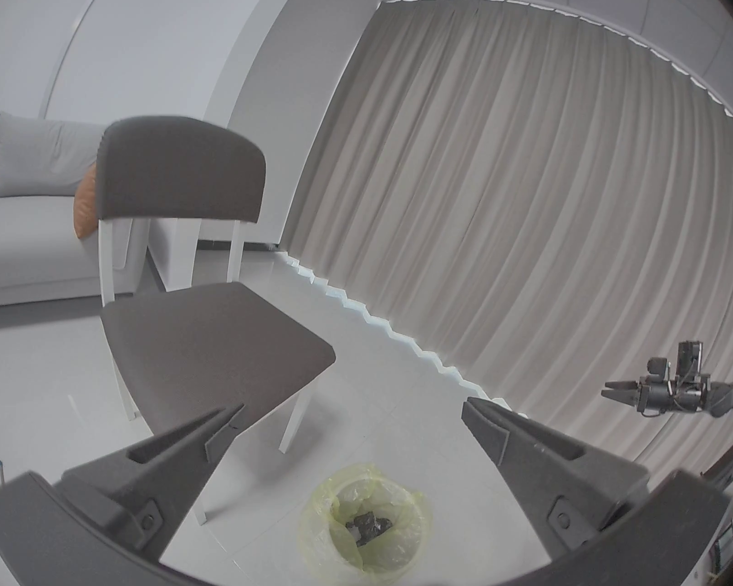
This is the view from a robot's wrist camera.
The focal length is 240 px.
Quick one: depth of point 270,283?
164.2 cm
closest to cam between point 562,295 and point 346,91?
Point 562,295
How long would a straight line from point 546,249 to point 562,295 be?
27.8 cm
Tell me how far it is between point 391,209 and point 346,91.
124.6 cm
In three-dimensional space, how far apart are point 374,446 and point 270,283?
129.5 cm
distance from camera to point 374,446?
80.1 cm
